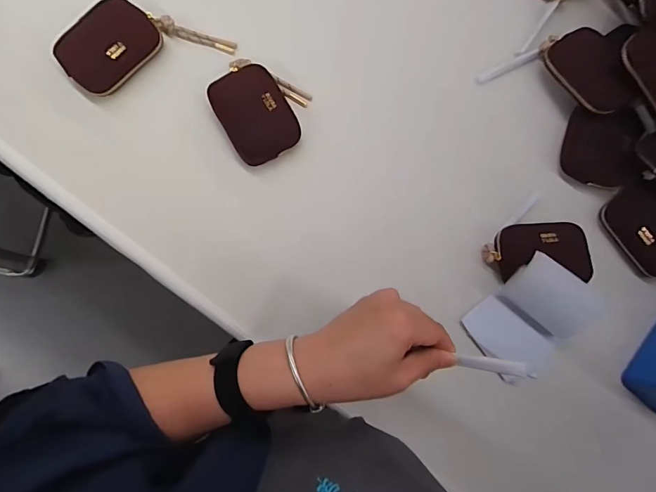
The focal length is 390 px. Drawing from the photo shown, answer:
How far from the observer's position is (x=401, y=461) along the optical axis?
1.220 feet

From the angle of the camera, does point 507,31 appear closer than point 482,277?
No

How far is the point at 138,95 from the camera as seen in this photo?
0.49 m

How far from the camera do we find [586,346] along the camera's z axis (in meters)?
0.47

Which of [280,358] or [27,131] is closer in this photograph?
[280,358]

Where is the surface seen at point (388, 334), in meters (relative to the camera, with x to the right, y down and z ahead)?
(0.043, 0.063, 0.275)

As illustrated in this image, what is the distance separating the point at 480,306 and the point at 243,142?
355mm

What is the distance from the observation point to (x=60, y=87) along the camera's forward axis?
491 millimetres

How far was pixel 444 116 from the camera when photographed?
21.78 inches

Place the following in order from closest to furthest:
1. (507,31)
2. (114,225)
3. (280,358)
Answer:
(280,358)
(114,225)
(507,31)

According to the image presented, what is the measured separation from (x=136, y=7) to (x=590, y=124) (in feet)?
1.94

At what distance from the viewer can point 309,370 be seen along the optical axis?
28.2 centimetres

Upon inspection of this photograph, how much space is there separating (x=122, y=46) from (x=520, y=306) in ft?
1.89

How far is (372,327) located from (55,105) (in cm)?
48.5

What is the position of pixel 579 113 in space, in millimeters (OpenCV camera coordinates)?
(331, -175, 514)

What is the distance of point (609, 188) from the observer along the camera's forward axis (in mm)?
508

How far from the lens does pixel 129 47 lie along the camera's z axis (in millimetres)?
481

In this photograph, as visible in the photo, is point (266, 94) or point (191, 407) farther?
point (266, 94)

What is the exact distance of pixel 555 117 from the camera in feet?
1.71

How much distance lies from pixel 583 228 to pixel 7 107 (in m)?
0.74

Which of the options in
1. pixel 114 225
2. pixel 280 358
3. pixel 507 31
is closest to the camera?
pixel 280 358

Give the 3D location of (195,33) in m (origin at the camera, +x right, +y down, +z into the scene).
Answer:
(-0.168, -0.271, 0.505)

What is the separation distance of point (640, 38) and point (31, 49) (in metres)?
0.77
